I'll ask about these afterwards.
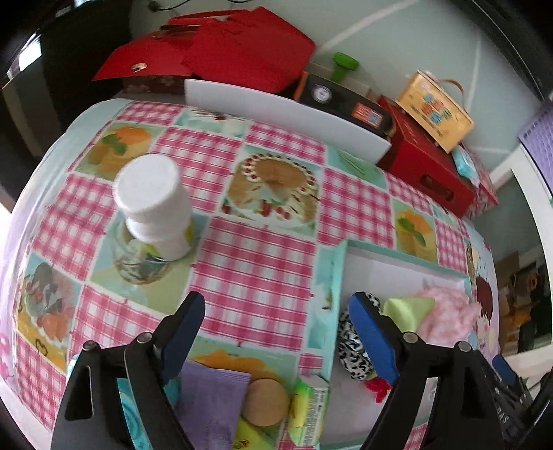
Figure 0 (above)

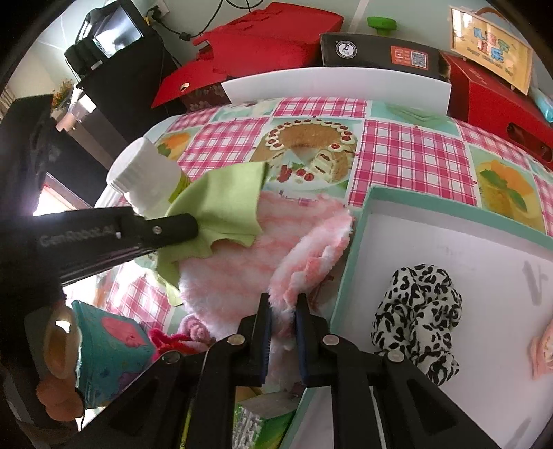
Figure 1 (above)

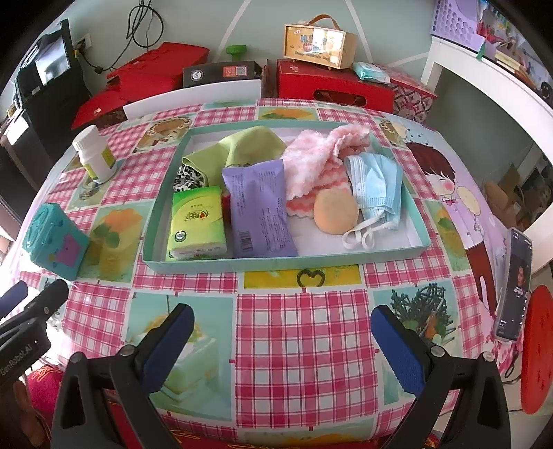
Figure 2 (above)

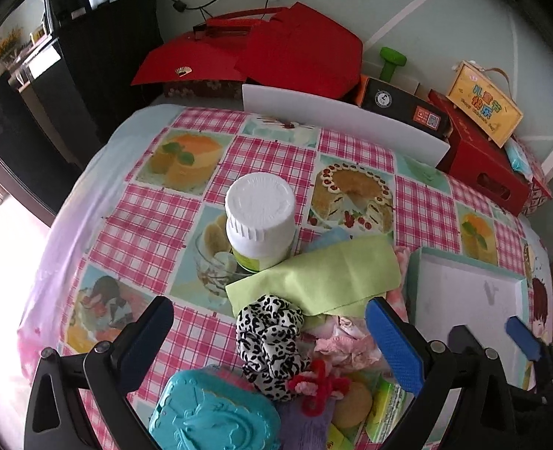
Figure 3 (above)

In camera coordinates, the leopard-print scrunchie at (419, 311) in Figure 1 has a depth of 9 cm.
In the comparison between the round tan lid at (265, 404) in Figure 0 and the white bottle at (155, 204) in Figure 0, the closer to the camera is the white bottle.
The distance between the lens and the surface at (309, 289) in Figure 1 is 12 cm.
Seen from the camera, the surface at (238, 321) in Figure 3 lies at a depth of 18 cm.
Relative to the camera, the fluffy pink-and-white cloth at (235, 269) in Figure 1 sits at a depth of 13 cm.
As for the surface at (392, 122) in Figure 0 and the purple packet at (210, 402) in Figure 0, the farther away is the surface at (392, 122) in Figure 0.
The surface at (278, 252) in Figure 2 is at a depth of 20 cm.
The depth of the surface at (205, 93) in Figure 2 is 40 cm.
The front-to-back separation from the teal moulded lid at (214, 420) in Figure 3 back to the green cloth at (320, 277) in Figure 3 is 9 cm.
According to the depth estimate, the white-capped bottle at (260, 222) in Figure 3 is 15 cm from the camera.
